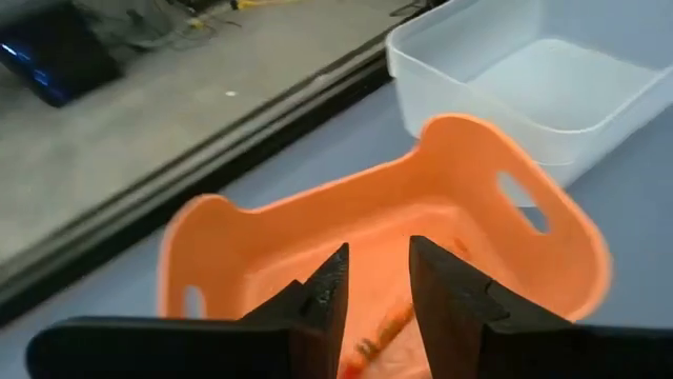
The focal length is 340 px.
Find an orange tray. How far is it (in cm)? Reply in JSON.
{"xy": [237, 252], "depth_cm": 17.9}
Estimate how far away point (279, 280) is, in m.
0.188
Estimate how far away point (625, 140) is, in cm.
21.1
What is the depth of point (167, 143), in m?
1.670
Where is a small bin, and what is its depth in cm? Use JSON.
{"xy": [550, 66], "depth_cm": 26.3}
